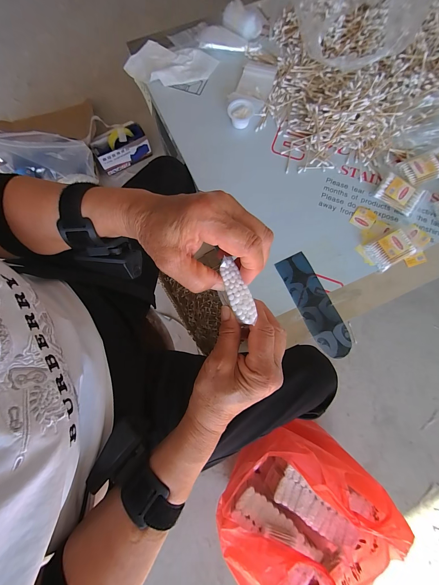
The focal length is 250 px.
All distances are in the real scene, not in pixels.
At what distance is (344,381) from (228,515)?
0.554 metres

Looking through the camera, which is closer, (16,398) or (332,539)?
(16,398)

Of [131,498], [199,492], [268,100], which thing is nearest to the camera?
[131,498]

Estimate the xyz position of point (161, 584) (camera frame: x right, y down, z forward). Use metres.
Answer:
(-0.161, 0.806, 0.692)

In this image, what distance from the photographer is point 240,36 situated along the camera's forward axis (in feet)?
1.848

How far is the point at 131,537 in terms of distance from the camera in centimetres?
20.3

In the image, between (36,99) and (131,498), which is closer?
(131,498)

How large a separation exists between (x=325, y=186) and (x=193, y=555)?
1.025m

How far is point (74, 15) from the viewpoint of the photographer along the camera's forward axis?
121.6 cm

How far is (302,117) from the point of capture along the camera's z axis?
1.712ft

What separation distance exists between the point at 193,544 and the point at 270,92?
1.188 meters

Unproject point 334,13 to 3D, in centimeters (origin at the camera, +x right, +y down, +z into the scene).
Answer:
(23.7, -57.5, 51.4)

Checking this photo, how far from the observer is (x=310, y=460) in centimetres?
51.9

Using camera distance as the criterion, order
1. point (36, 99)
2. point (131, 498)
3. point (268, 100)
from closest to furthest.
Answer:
1. point (131, 498)
2. point (268, 100)
3. point (36, 99)

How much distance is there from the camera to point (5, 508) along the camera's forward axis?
0.407 feet

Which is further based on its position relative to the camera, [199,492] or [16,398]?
[199,492]

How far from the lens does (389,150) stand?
0.502 meters

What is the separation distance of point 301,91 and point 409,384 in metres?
0.927

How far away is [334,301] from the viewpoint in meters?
0.444

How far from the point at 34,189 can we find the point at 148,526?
30.8 centimetres

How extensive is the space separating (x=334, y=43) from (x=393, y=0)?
0.118m

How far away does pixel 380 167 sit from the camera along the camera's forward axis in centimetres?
50.1

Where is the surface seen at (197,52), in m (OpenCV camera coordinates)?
(-0.049, -0.538, 0.556)
